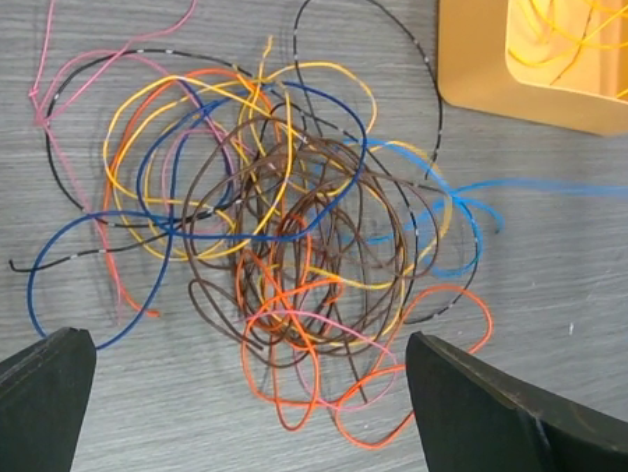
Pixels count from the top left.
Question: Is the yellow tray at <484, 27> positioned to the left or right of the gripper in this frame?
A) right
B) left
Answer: A)

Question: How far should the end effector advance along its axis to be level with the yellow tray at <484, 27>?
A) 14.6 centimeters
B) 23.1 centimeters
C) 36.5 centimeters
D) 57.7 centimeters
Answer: B)

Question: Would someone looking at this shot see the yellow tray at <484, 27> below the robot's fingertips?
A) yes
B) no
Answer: B)

